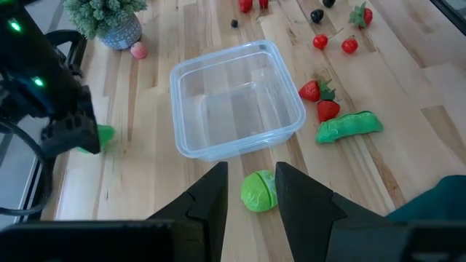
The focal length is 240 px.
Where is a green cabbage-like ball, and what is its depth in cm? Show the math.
Position in the image: (257, 191)
Endpoints: (256, 171), (260, 211)
Size in the image = √((260 − 256)² + (211 − 171)²) = 40 px
Physical size ≈ 5.0 cm
Distance = focal length × physical size / size in the image = 240 × 5.0 / 40 = 30.0 cm
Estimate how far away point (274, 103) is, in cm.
39.2
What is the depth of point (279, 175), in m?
0.098
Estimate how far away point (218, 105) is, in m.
0.413
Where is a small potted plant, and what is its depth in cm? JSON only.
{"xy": [102, 18], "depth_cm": 44.5}
